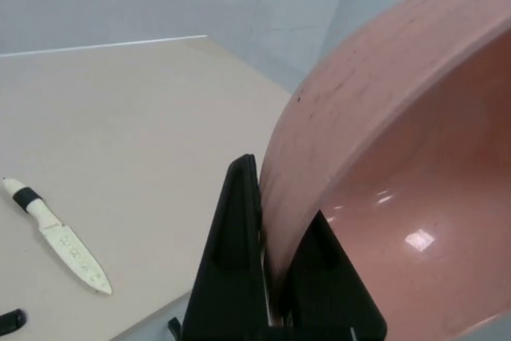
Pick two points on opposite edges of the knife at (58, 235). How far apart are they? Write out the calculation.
Actual size ≈ 2.5 cm
Edge pixels: (49, 243), (68, 227)
Apparent size = √((68 - 49)² + (243 - 227)²) = 25 px
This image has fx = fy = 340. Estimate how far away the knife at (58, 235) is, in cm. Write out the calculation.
Depth = focal length × actual size / apparent size = 340 × 2.5 / 25 = 34.0 cm
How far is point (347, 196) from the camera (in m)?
0.144
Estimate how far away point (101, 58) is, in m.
0.658
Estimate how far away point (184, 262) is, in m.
0.384
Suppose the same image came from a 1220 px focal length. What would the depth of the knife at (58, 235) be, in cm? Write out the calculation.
Depth = focal length × actual size / apparent size = 1220 × 2.5 / 25 = 122.0 cm
